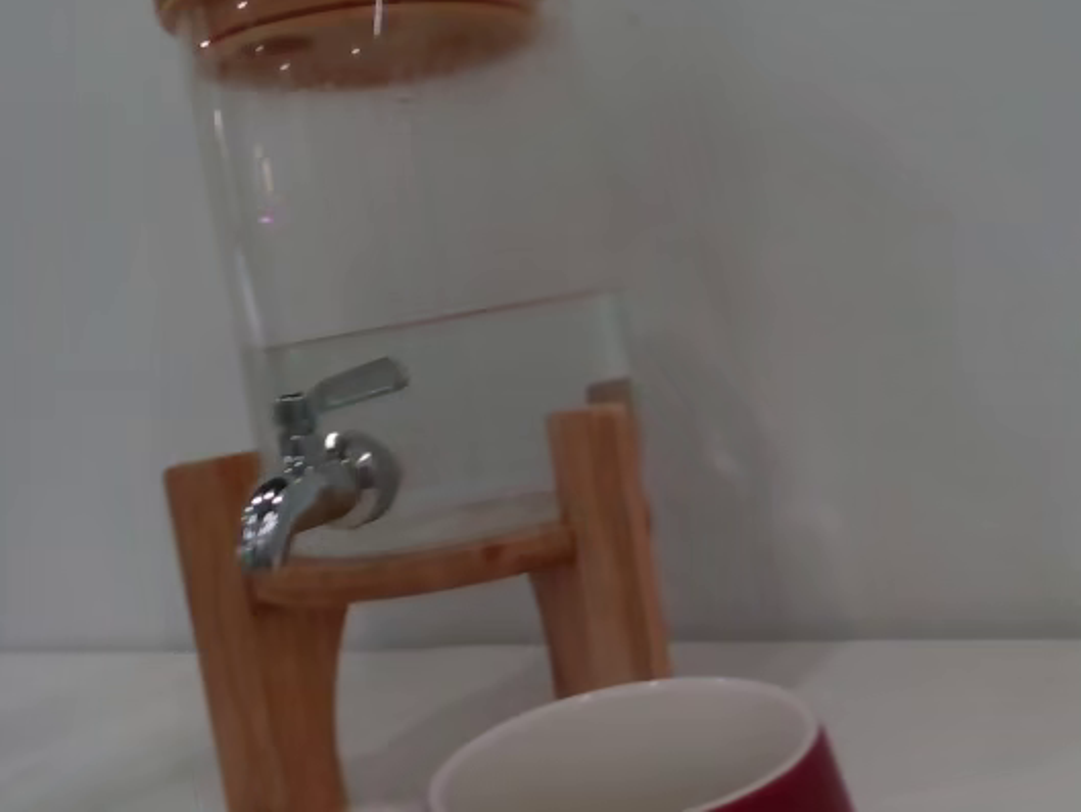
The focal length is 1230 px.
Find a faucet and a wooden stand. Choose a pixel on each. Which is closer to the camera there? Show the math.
Faucet: pixel (338, 479), depth ~ 41.1 cm
Wooden stand: pixel (266, 628), depth ~ 46.5 cm
Compare the depths: 41.1 < 46.5
Answer: faucet
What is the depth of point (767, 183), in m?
0.571
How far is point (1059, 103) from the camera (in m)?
0.514
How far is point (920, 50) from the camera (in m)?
0.534
